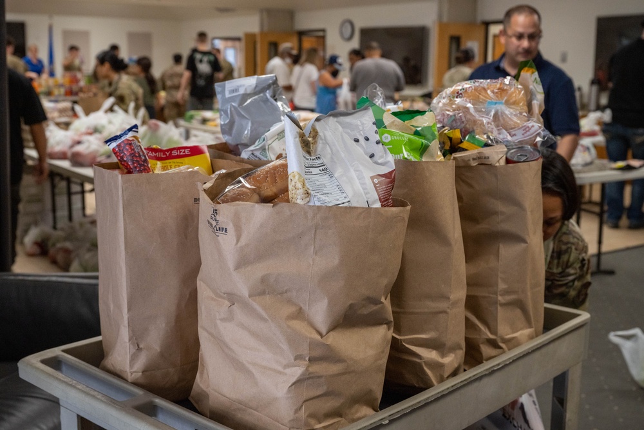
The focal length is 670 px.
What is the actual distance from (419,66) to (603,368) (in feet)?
28.2

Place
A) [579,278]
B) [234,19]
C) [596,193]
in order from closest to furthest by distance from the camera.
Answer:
[579,278], [596,193], [234,19]

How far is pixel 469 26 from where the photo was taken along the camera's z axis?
402 inches

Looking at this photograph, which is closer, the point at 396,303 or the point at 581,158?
the point at 396,303

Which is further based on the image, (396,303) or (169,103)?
(169,103)

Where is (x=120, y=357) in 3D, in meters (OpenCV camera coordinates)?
(-0.28, 0.19, 0.92)

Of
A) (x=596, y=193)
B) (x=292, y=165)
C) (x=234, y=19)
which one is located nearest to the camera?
(x=292, y=165)

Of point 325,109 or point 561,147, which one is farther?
point 325,109

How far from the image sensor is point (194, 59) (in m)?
8.19

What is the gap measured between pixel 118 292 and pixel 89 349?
0.19 metres

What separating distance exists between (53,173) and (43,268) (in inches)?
33.6

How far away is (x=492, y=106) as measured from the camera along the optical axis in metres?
1.06

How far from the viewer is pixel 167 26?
58.0 ft

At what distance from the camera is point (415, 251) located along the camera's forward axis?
87cm

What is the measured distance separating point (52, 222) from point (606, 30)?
6948 mm

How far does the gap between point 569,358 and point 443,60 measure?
31.6 feet

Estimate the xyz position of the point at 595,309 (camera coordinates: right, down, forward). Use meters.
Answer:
(1.48, 0.51, 3.63)

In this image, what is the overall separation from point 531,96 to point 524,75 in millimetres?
37

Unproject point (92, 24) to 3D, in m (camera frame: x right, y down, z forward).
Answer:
(-5.70, -4.73, 16.62)

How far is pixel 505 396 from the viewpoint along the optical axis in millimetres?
1002

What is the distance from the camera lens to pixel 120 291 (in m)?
0.89

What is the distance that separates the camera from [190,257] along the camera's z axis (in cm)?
90

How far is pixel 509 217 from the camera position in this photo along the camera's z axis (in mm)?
972
